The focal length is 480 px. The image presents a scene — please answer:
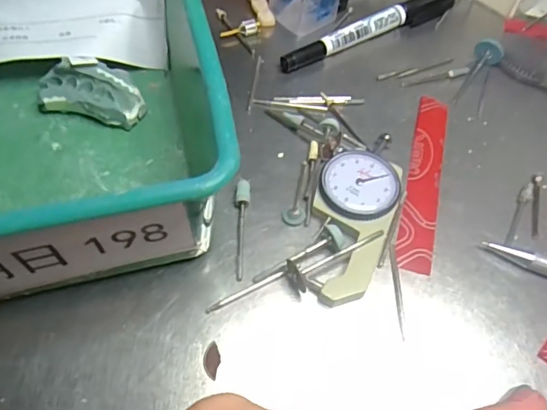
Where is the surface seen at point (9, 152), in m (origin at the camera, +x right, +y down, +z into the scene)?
(-0.127, -0.025, 0.233)

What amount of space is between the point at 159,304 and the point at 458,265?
5.24 inches

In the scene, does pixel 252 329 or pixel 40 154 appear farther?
pixel 40 154

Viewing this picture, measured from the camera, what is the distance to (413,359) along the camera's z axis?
0.633ft

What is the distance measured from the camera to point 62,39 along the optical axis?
25.0 centimetres

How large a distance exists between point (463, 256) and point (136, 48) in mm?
201

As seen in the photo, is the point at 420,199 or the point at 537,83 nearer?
the point at 420,199

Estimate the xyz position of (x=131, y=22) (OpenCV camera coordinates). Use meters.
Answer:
(-0.077, -0.099, 0.263)

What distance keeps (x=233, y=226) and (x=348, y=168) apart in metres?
0.061

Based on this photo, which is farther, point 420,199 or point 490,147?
point 490,147

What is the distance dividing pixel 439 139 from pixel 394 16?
0.311 ft

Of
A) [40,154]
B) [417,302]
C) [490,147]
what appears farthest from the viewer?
[490,147]

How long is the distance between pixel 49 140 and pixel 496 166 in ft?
0.745

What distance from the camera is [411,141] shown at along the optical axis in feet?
0.840

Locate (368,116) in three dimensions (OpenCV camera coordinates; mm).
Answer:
(53, -49, 266)

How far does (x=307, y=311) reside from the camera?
0.203 meters

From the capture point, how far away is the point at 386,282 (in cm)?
21.1

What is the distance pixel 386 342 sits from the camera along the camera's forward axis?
0.647ft

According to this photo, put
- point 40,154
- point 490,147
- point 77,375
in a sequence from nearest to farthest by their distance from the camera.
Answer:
point 77,375 < point 40,154 < point 490,147

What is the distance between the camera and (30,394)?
0.180 meters

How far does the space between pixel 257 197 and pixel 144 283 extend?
0.065m

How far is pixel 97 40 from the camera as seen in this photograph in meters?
0.250

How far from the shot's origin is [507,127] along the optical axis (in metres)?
0.268
